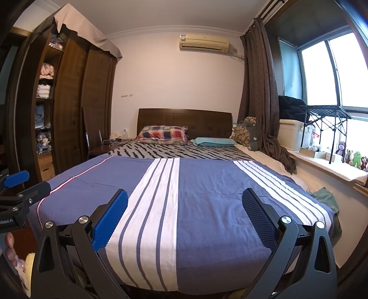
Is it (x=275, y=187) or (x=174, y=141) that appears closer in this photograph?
(x=275, y=187)

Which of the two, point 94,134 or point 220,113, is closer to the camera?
point 94,134

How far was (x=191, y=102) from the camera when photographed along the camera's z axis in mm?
2133

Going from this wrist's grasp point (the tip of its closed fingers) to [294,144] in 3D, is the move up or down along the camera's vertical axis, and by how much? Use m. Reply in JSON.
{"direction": "up", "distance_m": 0.102}

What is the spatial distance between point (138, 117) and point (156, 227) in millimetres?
2020

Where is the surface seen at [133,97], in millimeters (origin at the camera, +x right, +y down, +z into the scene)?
(-823, -892, 2131)

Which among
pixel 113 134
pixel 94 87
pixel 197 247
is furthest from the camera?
pixel 113 134

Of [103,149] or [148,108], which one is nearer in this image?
[103,149]

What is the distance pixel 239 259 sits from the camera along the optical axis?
276mm

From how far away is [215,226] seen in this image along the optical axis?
0.376m

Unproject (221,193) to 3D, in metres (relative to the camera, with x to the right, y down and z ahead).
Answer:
(0.172, 0.188, 0.601)

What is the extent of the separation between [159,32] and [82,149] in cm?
233.2

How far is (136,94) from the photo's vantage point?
2.122m

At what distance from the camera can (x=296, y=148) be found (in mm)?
1102

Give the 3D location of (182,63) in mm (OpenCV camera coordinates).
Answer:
(-19, -1440, 2000)

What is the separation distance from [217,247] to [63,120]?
1774mm

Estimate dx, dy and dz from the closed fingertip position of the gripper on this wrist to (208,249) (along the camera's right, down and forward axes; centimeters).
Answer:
(6.4, 21.8, 17.3)

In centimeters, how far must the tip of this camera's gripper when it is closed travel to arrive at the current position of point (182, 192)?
48.8

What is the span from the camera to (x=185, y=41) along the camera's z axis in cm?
175.7

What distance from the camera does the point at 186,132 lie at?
212.8cm

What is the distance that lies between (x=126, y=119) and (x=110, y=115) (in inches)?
13.25

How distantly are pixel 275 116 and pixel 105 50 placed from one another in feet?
8.282

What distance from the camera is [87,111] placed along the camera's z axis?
1.521 meters

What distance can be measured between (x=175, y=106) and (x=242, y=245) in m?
2.103

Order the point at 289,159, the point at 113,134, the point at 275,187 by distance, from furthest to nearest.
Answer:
the point at 113,134
the point at 289,159
the point at 275,187

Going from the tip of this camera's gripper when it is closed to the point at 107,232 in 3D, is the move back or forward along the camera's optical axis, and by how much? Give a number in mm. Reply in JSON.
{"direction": "back", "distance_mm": 57}

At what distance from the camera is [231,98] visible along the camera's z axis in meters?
2.095
